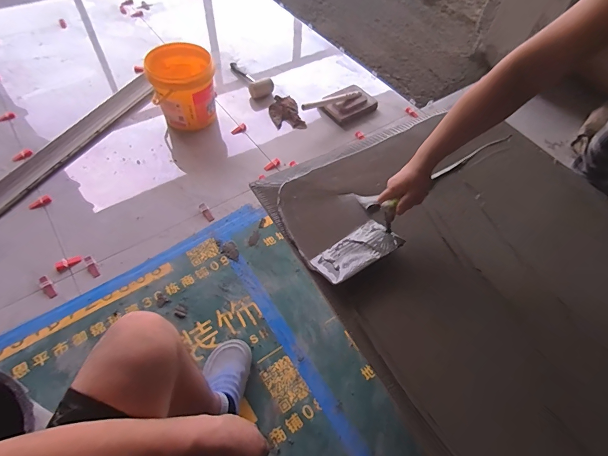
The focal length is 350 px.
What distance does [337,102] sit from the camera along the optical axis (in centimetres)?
148.9

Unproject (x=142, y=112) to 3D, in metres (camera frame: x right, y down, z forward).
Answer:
(-0.681, -0.486, 1.482)

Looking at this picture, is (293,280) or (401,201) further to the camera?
(293,280)

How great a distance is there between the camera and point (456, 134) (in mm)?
656

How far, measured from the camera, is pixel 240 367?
85.1 centimetres

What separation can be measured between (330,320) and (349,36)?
1648 mm

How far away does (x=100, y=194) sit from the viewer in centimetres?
121.4

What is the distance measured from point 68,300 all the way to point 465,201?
1.09m

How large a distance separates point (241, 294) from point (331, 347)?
30.0cm

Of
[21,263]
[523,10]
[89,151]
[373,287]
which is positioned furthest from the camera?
[523,10]

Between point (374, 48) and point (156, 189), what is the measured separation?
4.448 ft

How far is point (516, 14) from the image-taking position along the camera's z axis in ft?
5.18

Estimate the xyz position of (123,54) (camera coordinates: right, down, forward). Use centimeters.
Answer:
(-85.6, -81.9, 166.5)

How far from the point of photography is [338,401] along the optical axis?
2.908 feet

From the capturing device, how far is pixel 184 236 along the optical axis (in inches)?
44.77

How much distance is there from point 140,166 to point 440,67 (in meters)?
1.47

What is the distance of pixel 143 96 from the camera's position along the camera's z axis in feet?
4.88

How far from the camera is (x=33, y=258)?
3.454 feet

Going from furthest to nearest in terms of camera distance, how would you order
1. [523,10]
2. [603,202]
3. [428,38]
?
[428,38] > [523,10] > [603,202]

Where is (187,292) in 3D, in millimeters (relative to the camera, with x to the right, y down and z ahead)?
(-340, 189, 1028)

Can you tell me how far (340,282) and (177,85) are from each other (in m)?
0.99

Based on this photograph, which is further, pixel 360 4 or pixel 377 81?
pixel 360 4

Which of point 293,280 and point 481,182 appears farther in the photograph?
point 293,280
